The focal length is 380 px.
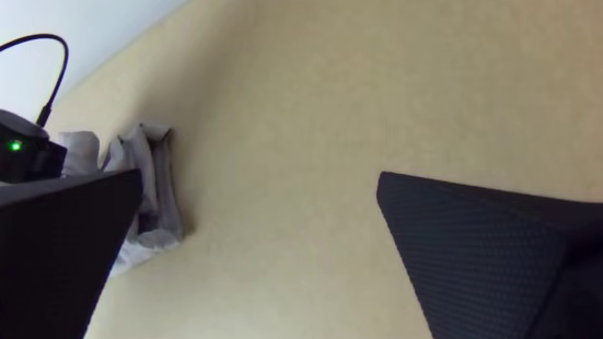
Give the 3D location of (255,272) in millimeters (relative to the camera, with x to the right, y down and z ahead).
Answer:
(-44, 107, 372)

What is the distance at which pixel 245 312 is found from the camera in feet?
1.213

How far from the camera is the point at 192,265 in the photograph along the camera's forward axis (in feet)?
1.365

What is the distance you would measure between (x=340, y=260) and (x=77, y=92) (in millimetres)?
617

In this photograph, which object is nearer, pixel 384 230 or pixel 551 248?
pixel 551 248

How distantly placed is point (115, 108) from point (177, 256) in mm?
284

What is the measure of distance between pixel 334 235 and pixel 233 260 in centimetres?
11.7

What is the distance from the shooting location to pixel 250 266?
1.238ft

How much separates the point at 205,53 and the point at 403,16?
26.3 cm

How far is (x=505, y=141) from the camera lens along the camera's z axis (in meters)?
0.274

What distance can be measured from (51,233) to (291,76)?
34.9 cm

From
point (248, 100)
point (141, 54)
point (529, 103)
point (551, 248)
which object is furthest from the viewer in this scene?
point (141, 54)

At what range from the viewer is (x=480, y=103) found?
288mm

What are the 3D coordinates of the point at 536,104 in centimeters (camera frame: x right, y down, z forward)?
(19.4, -4.1, 26.3)

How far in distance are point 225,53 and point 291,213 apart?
0.726ft

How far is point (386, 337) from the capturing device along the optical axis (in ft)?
0.974

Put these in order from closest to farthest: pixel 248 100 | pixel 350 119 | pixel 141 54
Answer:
pixel 350 119 < pixel 248 100 < pixel 141 54

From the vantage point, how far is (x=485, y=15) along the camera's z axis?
0.291m

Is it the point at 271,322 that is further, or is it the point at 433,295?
the point at 271,322

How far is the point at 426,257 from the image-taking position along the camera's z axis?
0.294ft

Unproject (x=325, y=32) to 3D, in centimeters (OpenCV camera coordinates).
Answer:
(2.7, -14.3, 37.6)

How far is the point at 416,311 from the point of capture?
0.951ft

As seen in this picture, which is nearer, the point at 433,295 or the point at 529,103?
the point at 433,295
